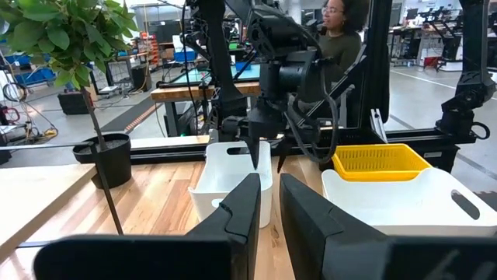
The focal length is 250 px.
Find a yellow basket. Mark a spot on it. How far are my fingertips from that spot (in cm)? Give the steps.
Where the fingertips would meet: at (273, 186), depth: about 11.0 cm
Yellow basket: at (366, 162), depth: about 53.9 cm
Forward = object depth - fingertip depth = 53.9 - 11.0 = 42.9 cm
Right of the fingertips: about 24.1 cm
Down from the fingertips: about 2.5 cm
Distance = sqrt(forward^2 + right^2 + down^2) = sqrt(42.9^2 + 24.1^2 + 2.5^2) = 49.3 cm
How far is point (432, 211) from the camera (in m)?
0.407
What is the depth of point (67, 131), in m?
3.315
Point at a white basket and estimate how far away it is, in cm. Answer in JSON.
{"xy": [228, 167], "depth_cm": 56.7}
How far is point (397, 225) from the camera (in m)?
0.303
